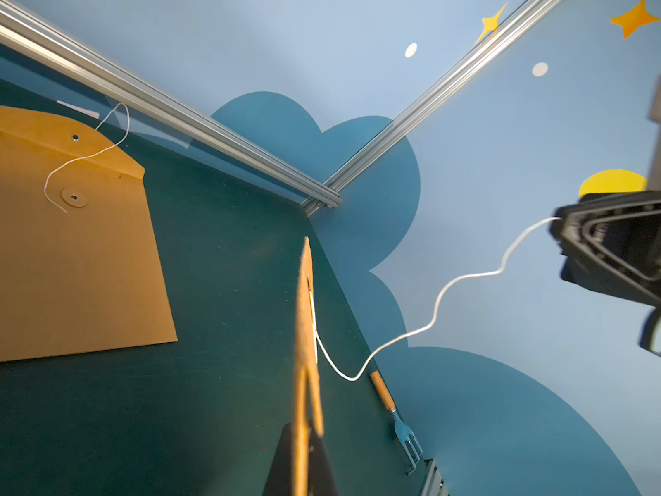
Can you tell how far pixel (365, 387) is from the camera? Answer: 58.9 centimetres
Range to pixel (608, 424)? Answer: 54.1 centimetres
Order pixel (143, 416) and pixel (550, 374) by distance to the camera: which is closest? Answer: pixel (143, 416)
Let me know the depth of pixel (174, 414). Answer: 25.5 centimetres
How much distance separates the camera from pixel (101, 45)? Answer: 33.6 centimetres
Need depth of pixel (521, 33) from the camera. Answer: 65.5 centimetres
